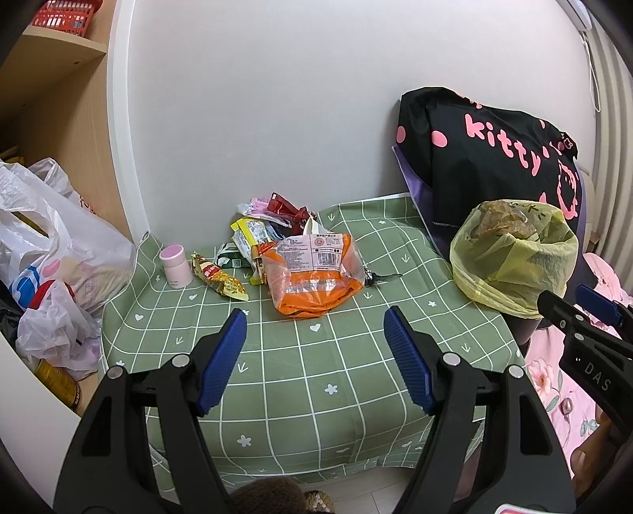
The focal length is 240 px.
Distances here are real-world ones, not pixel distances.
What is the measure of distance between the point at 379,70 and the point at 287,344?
1.755 ft

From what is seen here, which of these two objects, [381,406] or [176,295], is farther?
[176,295]

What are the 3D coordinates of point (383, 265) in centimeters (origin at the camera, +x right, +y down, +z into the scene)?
(12.6, 2.0, 42.4)

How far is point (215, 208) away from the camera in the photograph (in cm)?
46.8

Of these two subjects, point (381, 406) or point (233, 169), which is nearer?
point (381, 406)

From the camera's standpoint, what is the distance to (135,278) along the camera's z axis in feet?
1.065

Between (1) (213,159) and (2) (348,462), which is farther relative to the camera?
(1) (213,159)

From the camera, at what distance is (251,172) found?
1.475ft

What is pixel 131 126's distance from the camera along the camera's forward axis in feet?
1.106

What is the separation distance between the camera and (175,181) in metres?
0.420

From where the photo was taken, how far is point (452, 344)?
27.4 cm

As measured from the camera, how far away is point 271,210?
43.3 centimetres

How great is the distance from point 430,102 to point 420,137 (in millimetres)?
104

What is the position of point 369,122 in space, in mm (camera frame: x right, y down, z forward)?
(115, -271, 442)

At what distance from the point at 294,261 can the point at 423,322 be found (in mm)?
213

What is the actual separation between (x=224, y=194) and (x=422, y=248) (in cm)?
39.3

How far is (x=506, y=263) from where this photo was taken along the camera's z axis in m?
0.291

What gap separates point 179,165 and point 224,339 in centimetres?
44.8

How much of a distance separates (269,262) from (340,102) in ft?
1.110

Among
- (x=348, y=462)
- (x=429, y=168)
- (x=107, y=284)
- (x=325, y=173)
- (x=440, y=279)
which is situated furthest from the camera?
(x=325, y=173)

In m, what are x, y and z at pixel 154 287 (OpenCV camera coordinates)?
(-0.300, 0.064, 0.386)

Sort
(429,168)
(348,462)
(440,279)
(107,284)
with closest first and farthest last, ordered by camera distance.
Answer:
(348,462) → (107,284) → (440,279) → (429,168)

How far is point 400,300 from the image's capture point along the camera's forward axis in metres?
0.366
